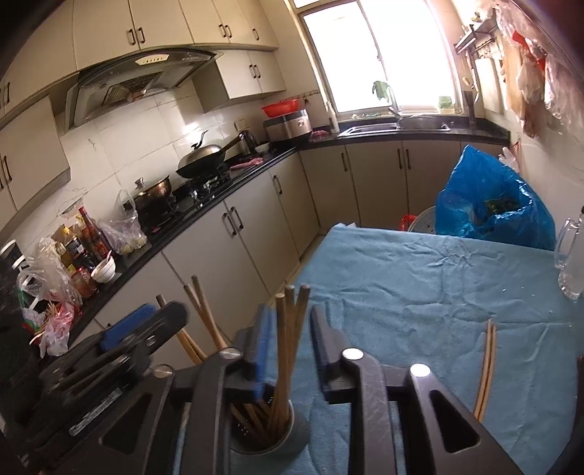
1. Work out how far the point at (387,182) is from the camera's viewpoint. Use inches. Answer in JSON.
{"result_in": 50.9}
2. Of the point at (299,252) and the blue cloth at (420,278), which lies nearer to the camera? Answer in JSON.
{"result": "blue cloth at (420,278)"}
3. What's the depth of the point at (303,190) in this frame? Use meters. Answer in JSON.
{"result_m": 1.600}
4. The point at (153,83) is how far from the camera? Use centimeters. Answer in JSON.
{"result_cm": 86.6}
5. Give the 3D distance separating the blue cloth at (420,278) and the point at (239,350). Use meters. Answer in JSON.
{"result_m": 0.383}
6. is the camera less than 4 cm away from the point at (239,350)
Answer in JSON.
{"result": false}
